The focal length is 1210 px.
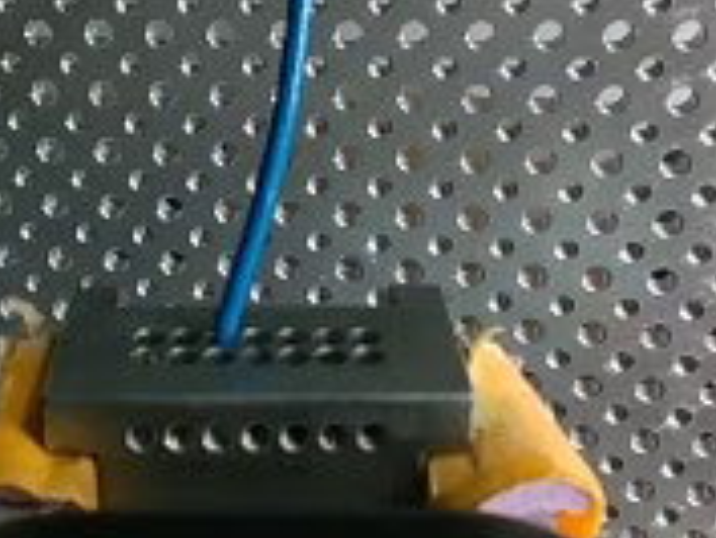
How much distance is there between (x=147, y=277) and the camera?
41.5cm

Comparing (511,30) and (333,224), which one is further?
(333,224)

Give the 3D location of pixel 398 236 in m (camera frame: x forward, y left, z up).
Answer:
(0.403, -0.013, 0.011)

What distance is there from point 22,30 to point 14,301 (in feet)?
0.318

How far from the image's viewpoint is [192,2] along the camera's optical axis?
37.7 centimetres

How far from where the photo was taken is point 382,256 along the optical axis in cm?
40.7

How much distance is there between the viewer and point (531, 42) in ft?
1.225

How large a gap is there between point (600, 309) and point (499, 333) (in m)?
0.034

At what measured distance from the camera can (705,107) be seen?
1.243ft

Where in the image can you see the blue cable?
(293,22)

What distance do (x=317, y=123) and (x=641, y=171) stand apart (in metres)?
0.102

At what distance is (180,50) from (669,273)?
0.567 feet

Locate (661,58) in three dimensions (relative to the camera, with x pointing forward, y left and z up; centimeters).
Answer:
(37.3, -9.0, 6.3)

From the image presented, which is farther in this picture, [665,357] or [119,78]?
[665,357]

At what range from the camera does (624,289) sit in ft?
1.333

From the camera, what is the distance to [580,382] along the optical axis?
16.74 inches

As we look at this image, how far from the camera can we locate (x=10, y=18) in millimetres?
379

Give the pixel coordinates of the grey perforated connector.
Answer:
(256, 370)
